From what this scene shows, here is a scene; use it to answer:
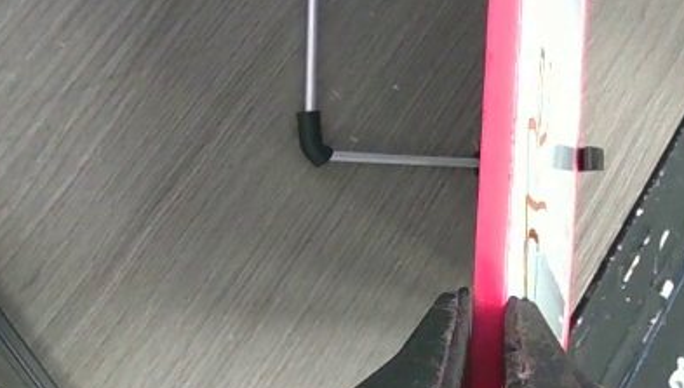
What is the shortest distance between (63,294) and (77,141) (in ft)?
0.200

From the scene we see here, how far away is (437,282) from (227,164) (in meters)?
0.124

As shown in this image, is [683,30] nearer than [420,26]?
No

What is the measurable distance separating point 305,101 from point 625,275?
232 mm

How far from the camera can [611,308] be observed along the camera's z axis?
17.52 inches

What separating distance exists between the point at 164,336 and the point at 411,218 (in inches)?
5.06

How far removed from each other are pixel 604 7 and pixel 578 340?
0.659 feet

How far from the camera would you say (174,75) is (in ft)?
1.102

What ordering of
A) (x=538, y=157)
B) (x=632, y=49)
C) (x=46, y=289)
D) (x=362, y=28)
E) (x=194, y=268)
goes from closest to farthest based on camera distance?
(x=538, y=157) < (x=46, y=289) < (x=194, y=268) < (x=362, y=28) < (x=632, y=49)

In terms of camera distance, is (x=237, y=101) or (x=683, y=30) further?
(x=683, y=30)

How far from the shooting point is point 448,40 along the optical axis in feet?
1.277

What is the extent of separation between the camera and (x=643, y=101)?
0.450 metres

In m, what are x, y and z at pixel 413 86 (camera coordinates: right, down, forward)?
(0.037, -0.054, 0.381)

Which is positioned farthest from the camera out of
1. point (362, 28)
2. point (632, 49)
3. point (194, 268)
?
point (632, 49)

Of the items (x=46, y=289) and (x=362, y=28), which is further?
(x=362, y=28)

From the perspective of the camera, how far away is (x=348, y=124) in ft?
1.208

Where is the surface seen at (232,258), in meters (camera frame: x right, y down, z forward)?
(-0.046, 0.029, 0.348)

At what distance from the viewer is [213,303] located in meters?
0.346

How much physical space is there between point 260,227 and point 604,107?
0.725 feet

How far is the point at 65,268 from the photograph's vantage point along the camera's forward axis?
1.059 ft

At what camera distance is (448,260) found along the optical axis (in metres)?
0.394

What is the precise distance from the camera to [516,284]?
142mm

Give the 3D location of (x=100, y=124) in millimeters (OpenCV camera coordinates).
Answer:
(-94, -27, 326)
